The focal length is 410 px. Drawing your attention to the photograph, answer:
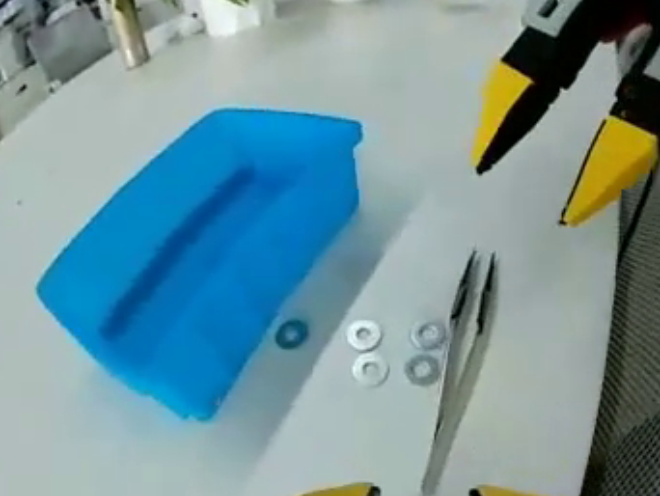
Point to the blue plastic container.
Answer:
(203, 261)

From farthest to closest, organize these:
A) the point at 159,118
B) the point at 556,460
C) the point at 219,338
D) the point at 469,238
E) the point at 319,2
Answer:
the point at 319,2 → the point at 159,118 → the point at 469,238 → the point at 219,338 → the point at 556,460

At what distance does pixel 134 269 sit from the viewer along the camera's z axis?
0.238m

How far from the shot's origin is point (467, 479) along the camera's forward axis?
0.133 m

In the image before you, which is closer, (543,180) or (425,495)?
(425,495)

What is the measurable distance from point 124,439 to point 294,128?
7.85 inches

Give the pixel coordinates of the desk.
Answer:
[29, 454]

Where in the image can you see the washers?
[365,338]

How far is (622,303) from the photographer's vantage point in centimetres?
19.1

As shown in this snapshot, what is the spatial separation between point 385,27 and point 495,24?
158 millimetres

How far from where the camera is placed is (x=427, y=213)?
23.8cm

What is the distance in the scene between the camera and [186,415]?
0.548ft

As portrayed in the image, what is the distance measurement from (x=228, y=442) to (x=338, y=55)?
1.436 ft

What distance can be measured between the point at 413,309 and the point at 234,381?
9.4cm

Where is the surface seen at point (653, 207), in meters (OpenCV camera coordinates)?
(0.206, -0.032, 0.203)

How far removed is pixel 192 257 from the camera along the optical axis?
249 millimetres

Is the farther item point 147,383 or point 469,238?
point 469,238

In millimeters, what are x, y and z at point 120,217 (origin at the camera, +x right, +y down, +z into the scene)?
(-130, -21, 226)

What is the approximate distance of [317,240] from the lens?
0.719ft

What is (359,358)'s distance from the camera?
0.593ft

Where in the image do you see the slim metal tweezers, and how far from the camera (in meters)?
[456,367], 0.167 meters
